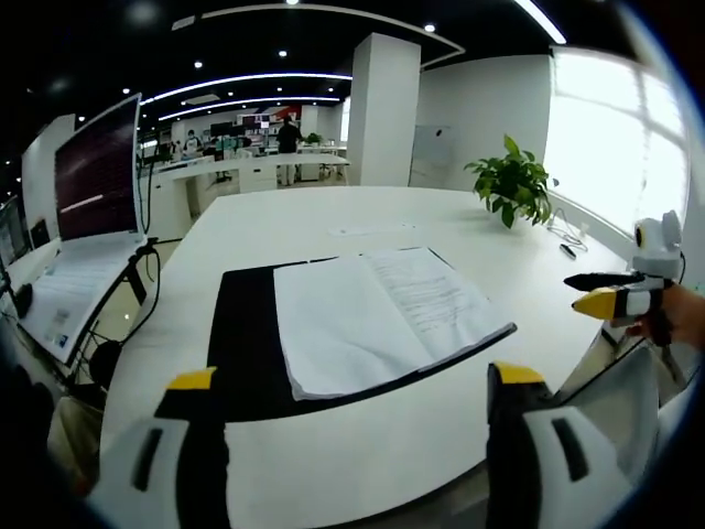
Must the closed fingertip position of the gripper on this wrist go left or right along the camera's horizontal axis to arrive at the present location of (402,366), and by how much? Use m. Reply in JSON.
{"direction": "right", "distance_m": 0.056}

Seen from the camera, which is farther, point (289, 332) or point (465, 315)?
point (465, 315)

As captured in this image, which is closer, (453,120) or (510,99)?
(510,99)

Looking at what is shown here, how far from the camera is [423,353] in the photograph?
0.937 ft

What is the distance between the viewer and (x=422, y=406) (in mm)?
227

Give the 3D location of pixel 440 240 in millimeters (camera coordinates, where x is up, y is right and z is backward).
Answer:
(68, 244, -634)

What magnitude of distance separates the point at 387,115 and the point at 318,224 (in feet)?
8.418

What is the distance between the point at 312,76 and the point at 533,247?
5307mm

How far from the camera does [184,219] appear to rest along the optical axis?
2.144 m

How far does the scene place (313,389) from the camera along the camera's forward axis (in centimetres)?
23.9

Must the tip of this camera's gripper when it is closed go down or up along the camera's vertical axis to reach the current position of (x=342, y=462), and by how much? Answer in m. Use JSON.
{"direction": "down", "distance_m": 0.138}

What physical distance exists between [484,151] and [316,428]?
10.461ft

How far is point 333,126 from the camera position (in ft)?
19.955

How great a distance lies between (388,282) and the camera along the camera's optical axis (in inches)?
16.65

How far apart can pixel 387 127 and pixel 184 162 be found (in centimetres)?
417.0

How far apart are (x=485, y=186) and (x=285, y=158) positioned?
8.234 feet

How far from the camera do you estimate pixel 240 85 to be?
4.035 m

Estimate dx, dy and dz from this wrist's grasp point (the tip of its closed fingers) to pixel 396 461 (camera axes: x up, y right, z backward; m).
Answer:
(-0.140, 0.038, -0.053)

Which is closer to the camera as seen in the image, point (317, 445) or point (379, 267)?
point (317, 445)

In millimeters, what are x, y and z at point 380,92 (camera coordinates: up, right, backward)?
(2130, 313, -2277)

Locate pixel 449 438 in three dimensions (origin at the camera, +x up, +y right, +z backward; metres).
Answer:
(-0.192, 0.105, -0.187)

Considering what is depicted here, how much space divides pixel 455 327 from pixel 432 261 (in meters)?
0.208

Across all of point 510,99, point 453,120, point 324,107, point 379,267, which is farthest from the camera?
point 324,107

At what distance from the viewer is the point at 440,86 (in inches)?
108.85

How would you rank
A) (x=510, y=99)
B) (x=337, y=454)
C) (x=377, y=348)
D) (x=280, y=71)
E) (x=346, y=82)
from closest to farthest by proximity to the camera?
(x=337, y=454), (x=377, y=348), (x=510, y=99), (x=280, y=71), (x=346, y=82)

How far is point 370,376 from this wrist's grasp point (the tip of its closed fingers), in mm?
163

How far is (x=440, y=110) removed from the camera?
2.901m
